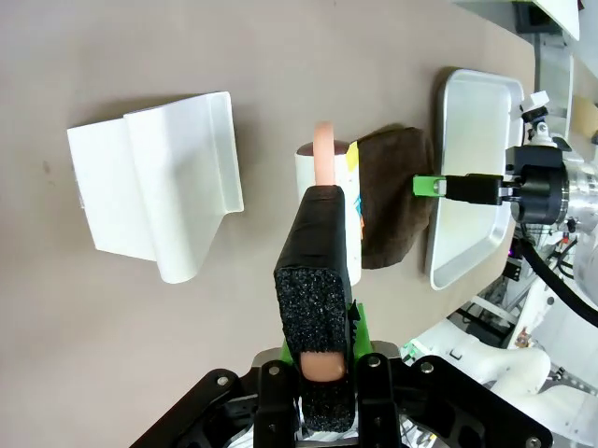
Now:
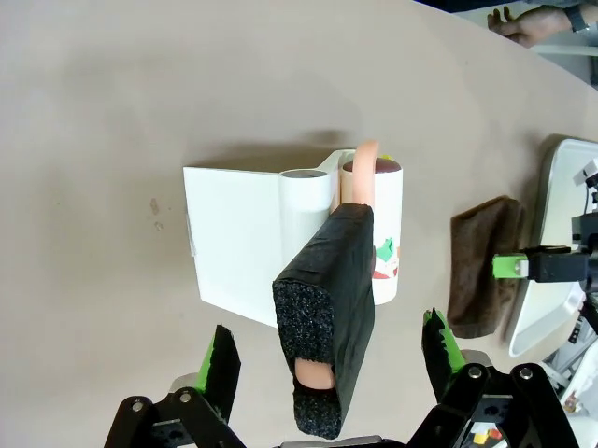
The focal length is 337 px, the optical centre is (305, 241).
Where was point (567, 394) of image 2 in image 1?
[517, 331]
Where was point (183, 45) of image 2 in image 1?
[61, 24]
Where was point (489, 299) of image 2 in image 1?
[394, 229]
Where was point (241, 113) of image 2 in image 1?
[112, 73]
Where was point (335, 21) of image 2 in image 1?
out of view
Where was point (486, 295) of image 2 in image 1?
[387, 224]
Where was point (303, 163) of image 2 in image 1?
hidden
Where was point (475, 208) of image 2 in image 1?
[362, 140]
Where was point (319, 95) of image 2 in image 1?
[182, 47]
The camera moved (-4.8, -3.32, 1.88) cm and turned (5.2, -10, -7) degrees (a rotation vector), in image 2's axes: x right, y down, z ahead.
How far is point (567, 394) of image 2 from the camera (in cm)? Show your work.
Same point in image 1: (517, 331)
Lens distortion: too large to triangulate
Estimated depth ≈ 147.4 cm
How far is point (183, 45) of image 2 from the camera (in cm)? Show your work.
Same point in image 1: (61, 24)
Lens distortion: too large to triangulate
Estimated depth ≈ 18.6 cm
